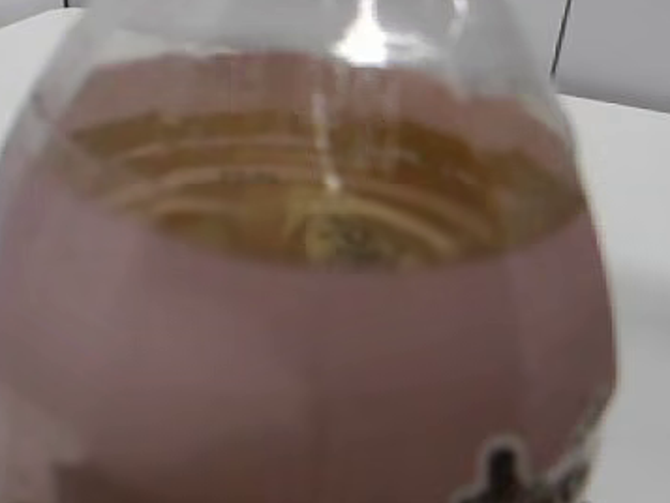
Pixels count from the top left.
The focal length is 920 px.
From the viewpoint of this photo, the spot at pixel (580,40) is 24.0 inches away.
The camera depth at the spot at pixel (605,276) is 16.0 inches.
The depth of the spot at pixel (59,4) is 28.9 inches.
